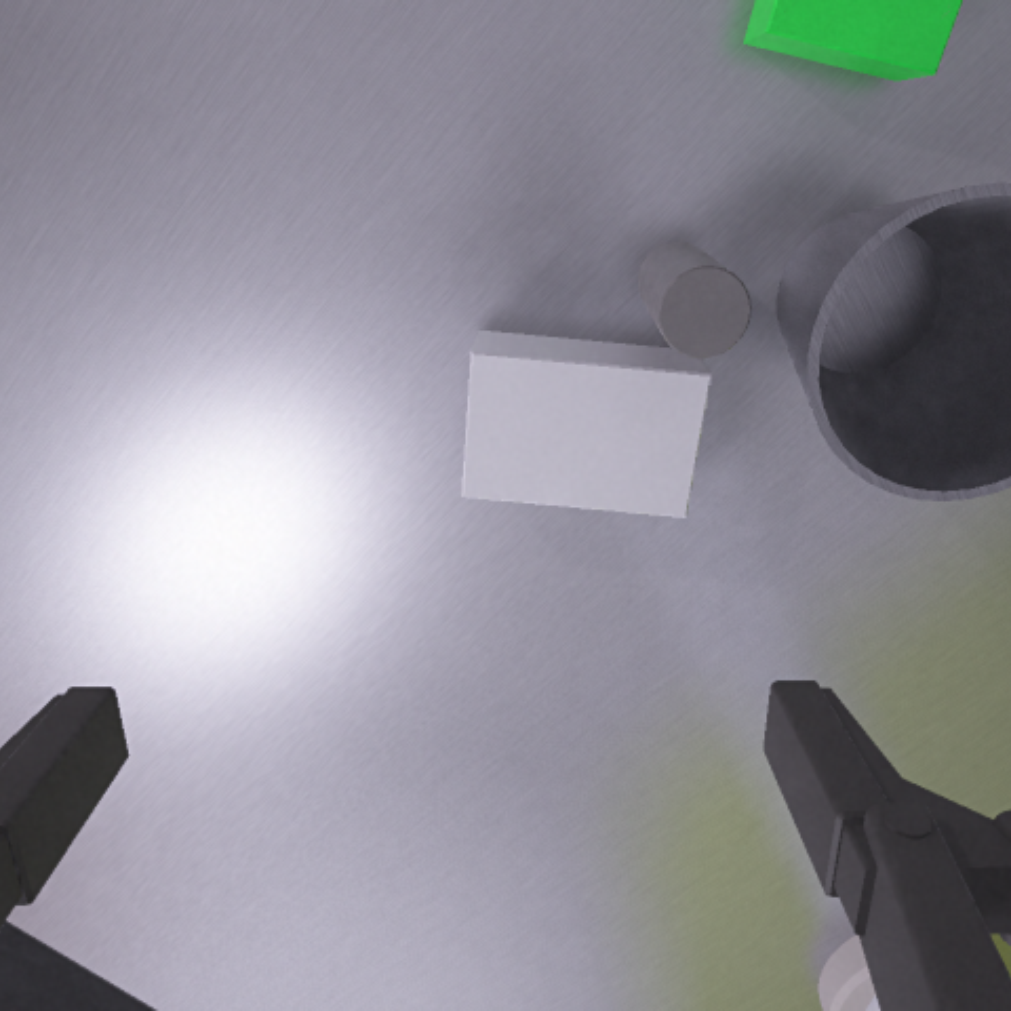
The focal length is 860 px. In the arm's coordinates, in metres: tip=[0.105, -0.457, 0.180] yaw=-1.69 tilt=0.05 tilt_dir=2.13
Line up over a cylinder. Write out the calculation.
Cylinder: at (694, 300)
Where the gripper would land: (506, 384)
Error right in the image ≈ 0.054 m
Error up in the image ≈ 0.032 m
Image right, in the arm's axes = (cos(yaw), sin(yaw)) = (cos(-1.69), sin(-1.69)) = (-0.119, -0.993)
Image up, in the arm's axes = (-sin(yaw), cos(yaw)) = (0.993, -0.119)
Move = error right × image right + error up × image up = 0.054 × (-0.119, -0.993) + 0.032 × (0.993, -0.119) = (0.025, -0.057) m
Target = tip + move = (0.105, -0.457) + (0.025, -0.057) = (0.130, -0.514) m
Length of the move = √(0.025² + (-0.057)²) = 0.062 m
Already lined up (within 0.02 m)? 0.062 ≥ 0.02, so no
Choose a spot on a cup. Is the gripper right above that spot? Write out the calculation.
Cup: at (959, 335)
Where the gripper would land: (506, 384)
Error right in the image ≈ 0.150 m
Error up in the image ≈ 0.013 m
Image right, in the arm's axes = (cos(yaw), sin(yaw)) = (cos(-1.69), sin(-1.69)) = (-0.119, -0.993)
Image up, in the arm's axes = (-sin(yaw), cos(yaw)) = (0.993, -0.119)
Move = error right × image right + error up × image up = 0.150 × (-0.119, -0.993) + 0.013 × (0.993, -0.119) = (-0.005, -0.150) m
Target = tip + move = (0.105, -0.457) + (-0.005, -0.150) = (0.100, -0.607) m
Length of the move = √((-0.005)² + (-0.150)²) = 0.150 m
Lined up (within 0.02 m)? 0.150 ≥ 0.02, so no
